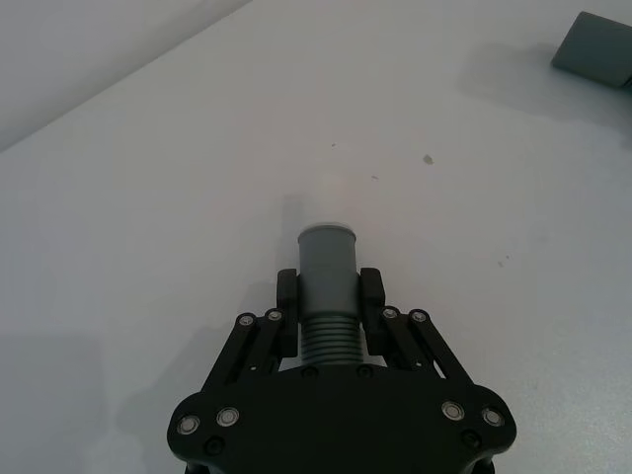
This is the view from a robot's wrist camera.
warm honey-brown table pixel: not in frame
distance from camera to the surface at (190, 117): 0.23 meters
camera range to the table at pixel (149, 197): 0.20 meters
